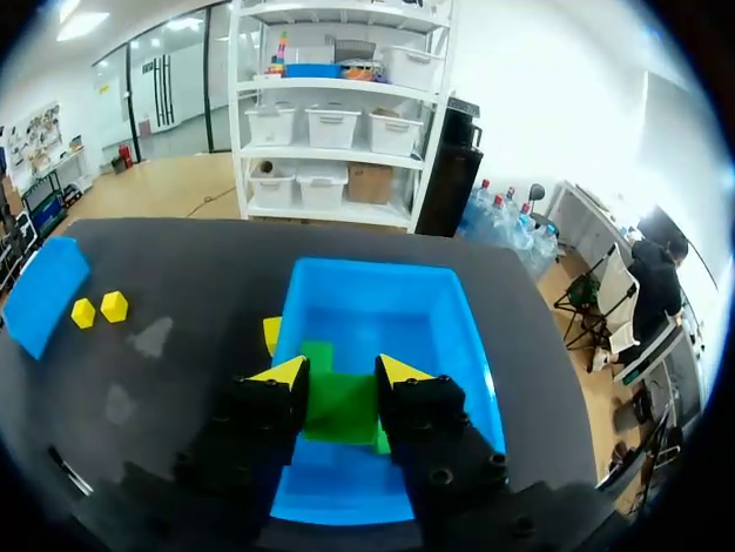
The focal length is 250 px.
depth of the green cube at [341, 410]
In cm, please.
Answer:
It's 9.7 centimeters away.
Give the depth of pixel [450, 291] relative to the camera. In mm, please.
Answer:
The depth is 253 millimeters.
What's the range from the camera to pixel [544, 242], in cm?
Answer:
I'd estimate 123.8 centimeters.
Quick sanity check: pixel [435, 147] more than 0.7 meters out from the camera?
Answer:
Yep
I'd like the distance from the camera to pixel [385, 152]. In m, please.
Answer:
Roughly 1.277 meters from the viewpoint.
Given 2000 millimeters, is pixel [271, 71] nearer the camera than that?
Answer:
Yep
